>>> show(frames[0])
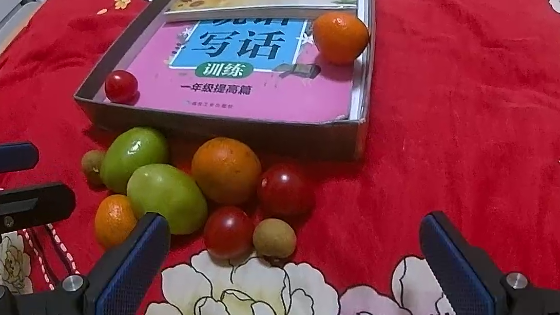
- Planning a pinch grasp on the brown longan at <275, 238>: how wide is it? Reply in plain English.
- Roughly 1.0 inches.
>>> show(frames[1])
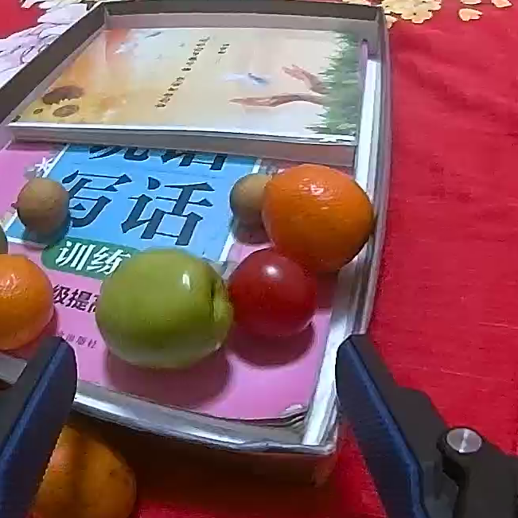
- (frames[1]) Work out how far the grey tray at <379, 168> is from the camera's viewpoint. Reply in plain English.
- Roughly 7.7 inches.
